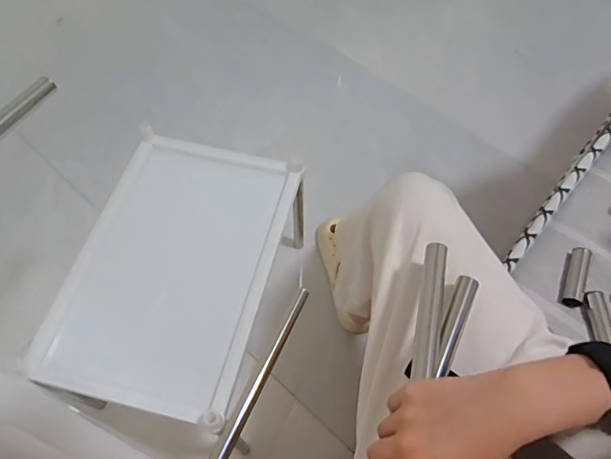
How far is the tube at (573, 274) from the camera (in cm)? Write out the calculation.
Endpoints: (580, 247), (569, 308)
Actual span ≈ 7.6 cm
Apparent span = √((580 - 569)² + (308 - 247)²) = 62 px
Focal length ≈ 480 px
Distance from the camera = focal length · actual span / apparent span = 480 · 7.6 / 62 = 58.8 cm
